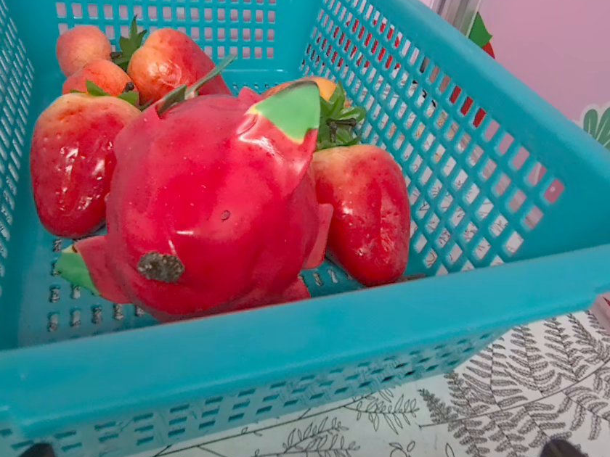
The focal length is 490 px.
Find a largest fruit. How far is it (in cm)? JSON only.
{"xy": [218, 217], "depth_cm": 16.5}
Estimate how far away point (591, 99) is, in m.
0.349
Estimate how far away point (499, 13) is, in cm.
44.3
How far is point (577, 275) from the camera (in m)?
0.136
